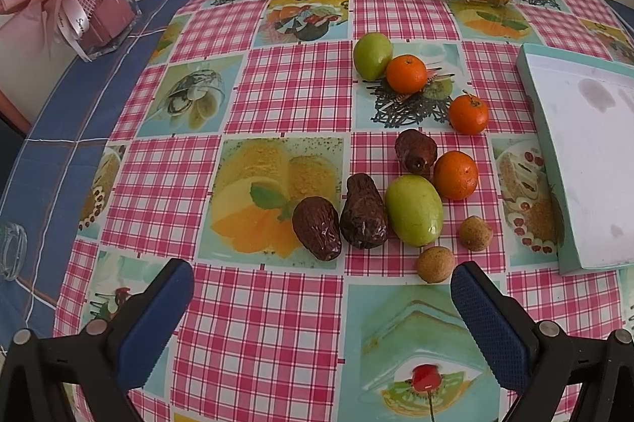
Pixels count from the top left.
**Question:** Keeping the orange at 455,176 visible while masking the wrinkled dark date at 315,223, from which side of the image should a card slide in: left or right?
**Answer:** left

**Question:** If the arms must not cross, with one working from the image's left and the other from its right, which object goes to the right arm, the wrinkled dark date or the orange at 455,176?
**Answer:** the orange

